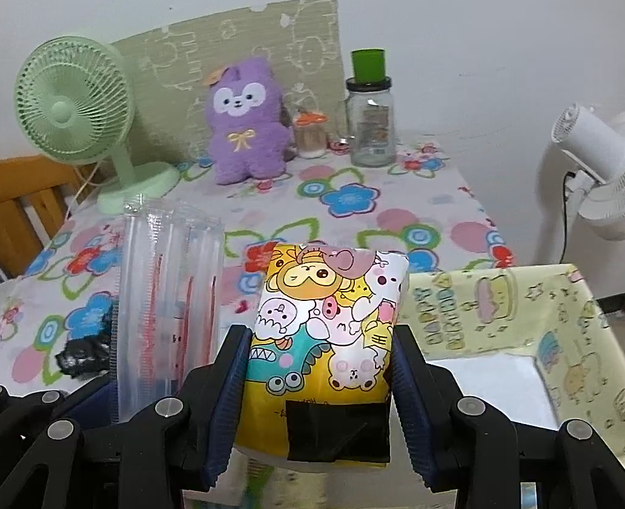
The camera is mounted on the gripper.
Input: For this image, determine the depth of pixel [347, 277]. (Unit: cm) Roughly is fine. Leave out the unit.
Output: 13
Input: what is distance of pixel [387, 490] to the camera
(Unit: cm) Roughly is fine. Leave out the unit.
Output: 21
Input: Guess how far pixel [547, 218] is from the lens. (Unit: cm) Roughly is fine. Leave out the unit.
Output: 83
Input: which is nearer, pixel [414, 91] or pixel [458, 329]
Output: pixel [458, 329]
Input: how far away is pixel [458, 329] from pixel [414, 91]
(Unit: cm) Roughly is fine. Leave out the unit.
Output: 55
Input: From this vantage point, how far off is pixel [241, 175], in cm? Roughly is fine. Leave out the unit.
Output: 62
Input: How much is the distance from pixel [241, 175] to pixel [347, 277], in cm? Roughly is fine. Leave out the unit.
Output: 53
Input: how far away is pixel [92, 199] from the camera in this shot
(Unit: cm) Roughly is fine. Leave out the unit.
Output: 68
